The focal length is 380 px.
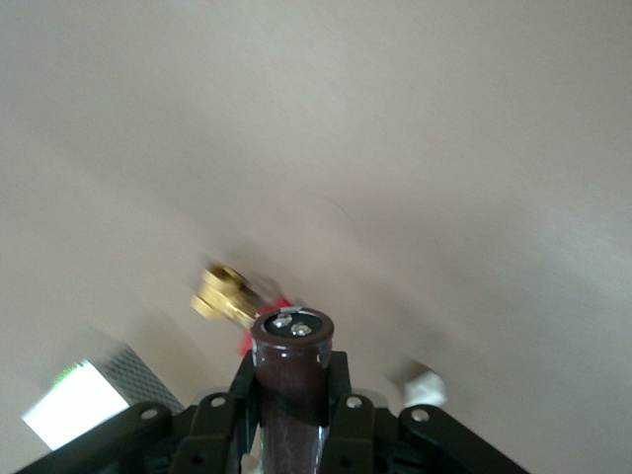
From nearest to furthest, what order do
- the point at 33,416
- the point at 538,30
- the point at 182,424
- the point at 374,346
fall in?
the point at 182,424, the point at 538,30, the point at 374,346, the point at 33,416

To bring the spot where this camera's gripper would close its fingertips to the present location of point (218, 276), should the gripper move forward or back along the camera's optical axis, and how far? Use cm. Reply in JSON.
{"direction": "forward", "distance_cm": 11.7}

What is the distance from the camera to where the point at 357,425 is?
105mm

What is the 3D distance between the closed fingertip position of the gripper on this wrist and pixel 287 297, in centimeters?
13.4

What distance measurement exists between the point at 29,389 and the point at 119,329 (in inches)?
4.97

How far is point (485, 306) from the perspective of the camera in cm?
27.3

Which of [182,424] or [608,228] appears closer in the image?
[182,424]

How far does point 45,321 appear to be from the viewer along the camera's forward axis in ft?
1.113

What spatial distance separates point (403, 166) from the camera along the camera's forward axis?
0.853 ft

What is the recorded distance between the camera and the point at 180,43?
265mm

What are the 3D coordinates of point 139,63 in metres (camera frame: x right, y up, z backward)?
(-0.129, 0.127, -0.272)

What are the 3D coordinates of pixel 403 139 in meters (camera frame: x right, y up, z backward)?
(0.056, 0.068, -0.256)

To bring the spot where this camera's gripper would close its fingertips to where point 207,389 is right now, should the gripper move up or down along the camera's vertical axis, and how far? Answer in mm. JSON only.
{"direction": "down", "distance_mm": 66}

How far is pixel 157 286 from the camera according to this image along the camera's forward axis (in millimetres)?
312

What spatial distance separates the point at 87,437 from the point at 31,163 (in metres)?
0.290

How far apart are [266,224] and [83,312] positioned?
0.615 ft

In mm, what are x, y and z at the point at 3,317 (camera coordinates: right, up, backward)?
(-287, -69, -346)

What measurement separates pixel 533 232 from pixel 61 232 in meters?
0.363

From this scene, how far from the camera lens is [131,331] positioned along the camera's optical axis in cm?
32.7

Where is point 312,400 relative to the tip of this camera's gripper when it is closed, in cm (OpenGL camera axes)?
(0.8, 0.8, 3.3)

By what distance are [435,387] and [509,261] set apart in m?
0.109

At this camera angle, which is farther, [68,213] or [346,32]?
[68,213]

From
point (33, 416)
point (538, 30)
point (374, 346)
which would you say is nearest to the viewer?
point (538, 30)

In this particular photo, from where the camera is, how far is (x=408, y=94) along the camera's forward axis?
24.9 centimetres

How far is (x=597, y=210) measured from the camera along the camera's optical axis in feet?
0.809

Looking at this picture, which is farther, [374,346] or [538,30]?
[374,346]
